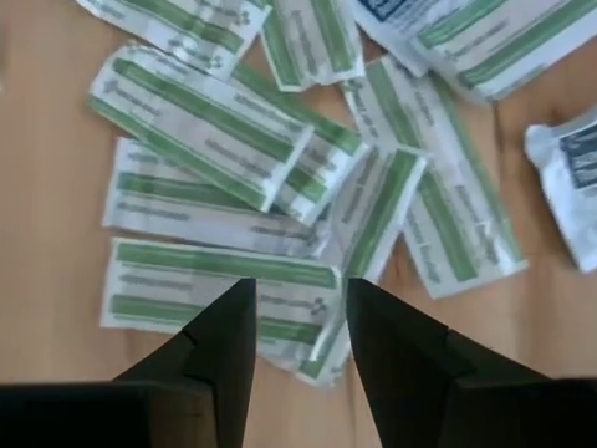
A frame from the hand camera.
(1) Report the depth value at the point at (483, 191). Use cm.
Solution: The point at (483, 191) sits about 14.3 cm away.
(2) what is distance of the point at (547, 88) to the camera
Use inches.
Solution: Somewhere near 5.7 in.
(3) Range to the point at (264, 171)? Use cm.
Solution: 14.6 cm from the camera.
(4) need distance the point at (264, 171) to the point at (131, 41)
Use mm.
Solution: 77 mm or so.
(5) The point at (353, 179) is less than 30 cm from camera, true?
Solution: Yes.
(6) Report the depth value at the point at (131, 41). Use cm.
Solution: The point at (131, 41) sits about 15.5 cm away.
